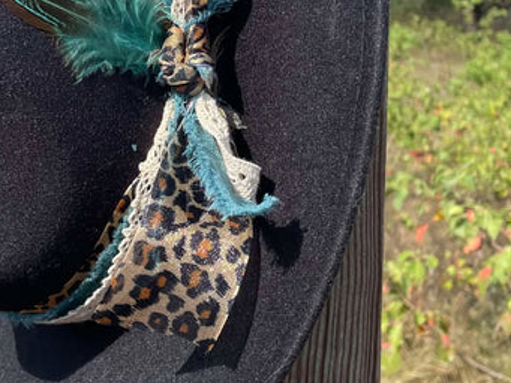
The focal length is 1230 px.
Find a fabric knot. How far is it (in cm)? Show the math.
Location: (186, 60)
Edges: (182, 27), (192, 95)
Apparent size = √((192 − 182)² + (95 − 27)²) = 69 px
Actual size ≈ 3.0 cm
Depth = focal length × actual size / apparent size = 1230 × 3.0 / 69 = 53.5 cm
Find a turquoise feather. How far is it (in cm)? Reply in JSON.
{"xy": [96, 21], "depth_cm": 52.3}
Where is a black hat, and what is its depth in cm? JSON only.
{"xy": [75, 142], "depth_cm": 53.0}
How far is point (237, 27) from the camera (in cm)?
56.4
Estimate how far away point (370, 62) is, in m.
0.506
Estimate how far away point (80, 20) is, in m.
0.521
